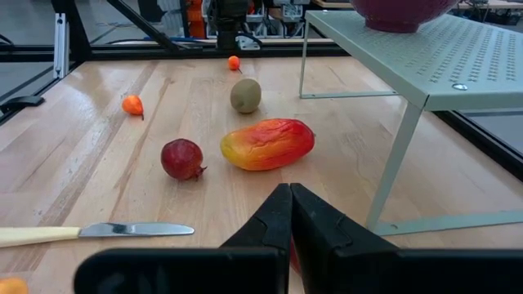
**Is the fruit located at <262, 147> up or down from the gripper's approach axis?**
down

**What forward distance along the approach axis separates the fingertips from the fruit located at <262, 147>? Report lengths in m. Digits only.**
0.202

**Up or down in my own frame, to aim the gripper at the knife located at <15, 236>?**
down

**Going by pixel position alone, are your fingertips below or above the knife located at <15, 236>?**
above

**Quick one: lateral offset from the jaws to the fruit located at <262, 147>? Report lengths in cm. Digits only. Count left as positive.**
1.2

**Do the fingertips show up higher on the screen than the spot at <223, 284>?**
yes

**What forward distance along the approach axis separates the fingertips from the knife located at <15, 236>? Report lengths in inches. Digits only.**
4.1

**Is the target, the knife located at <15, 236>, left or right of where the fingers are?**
left

